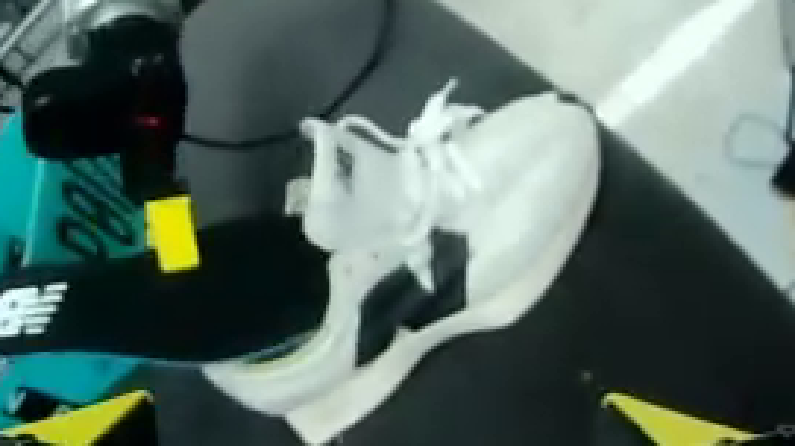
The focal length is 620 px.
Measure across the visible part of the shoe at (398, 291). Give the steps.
Physical size ≈ 22.7 cm
Edges: (345, 430), (470, 107)
Size in the image = sqrt((470 - 345)^2 + (430 - 107)^2) = 346 px
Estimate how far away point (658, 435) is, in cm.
8.3
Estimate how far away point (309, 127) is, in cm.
31.3
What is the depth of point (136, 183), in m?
0.373
